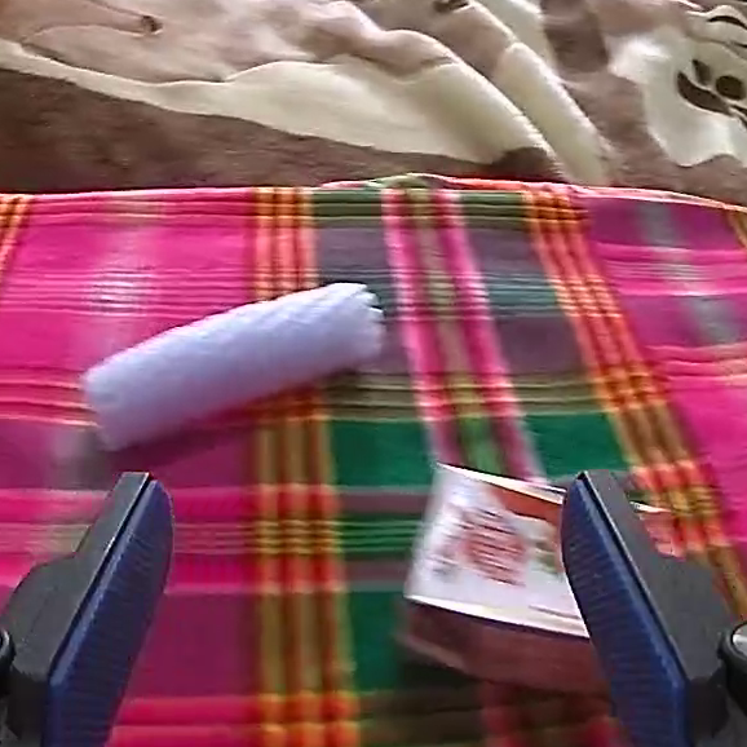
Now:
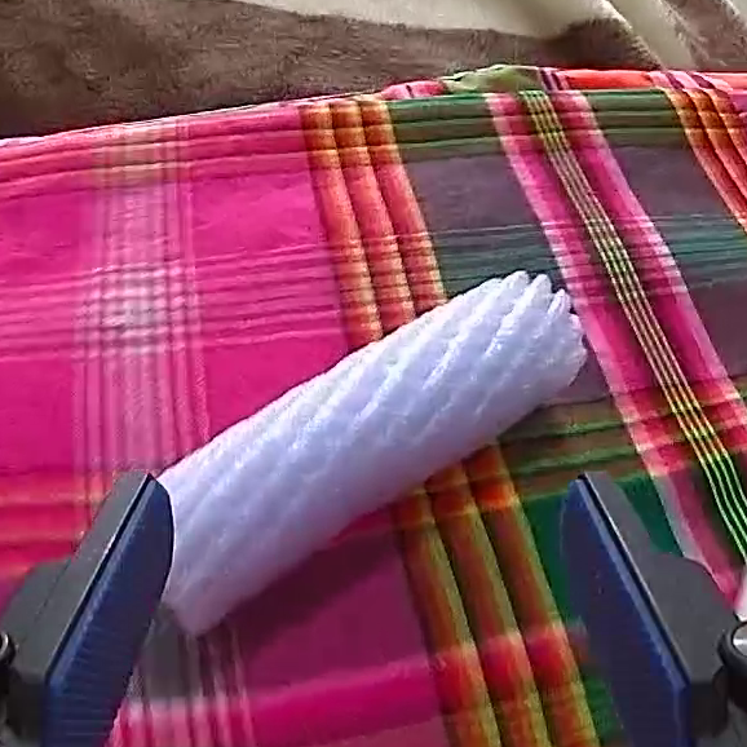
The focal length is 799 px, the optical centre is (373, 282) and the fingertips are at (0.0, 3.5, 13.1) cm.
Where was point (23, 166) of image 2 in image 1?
[65, 205]
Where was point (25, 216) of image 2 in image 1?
[60, 238]
